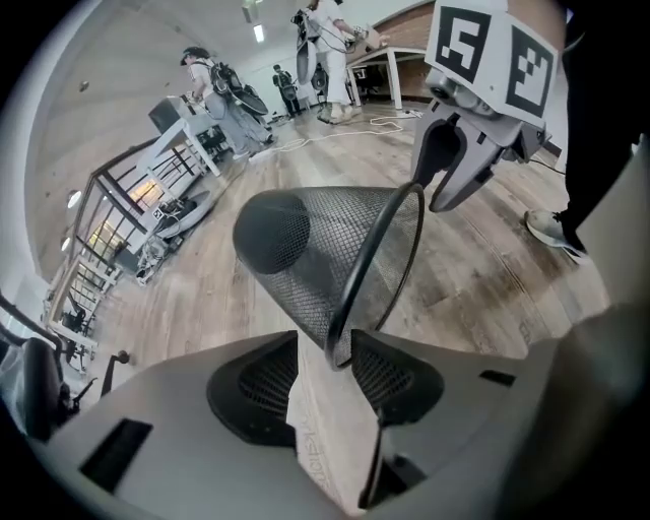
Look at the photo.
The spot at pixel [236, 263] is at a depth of 45.8 cm.
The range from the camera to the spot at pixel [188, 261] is 57.5 cm.
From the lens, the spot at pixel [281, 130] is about 195.3 cm away.
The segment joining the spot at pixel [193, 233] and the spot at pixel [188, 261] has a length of 26.1 cm.
